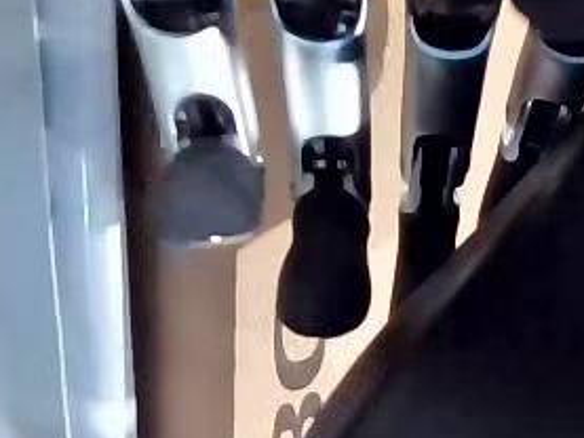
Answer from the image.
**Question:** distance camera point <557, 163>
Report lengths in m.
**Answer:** Approx. 0.081 m

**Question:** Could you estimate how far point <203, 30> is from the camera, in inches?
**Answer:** Approx. 4.1 in

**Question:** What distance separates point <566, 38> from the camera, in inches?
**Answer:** Approx. 2.8 in

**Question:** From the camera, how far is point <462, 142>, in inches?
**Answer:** Approx. 4.8 in

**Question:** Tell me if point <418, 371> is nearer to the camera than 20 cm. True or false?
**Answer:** True

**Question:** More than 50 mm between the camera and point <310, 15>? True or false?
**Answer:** True

